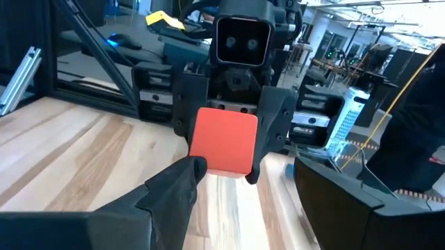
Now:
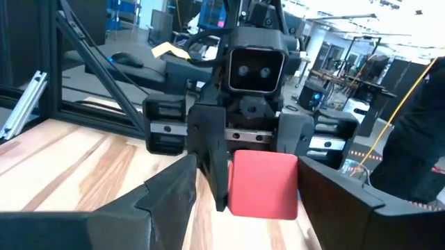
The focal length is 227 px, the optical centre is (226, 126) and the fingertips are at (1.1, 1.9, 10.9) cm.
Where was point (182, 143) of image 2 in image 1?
[171, 113]
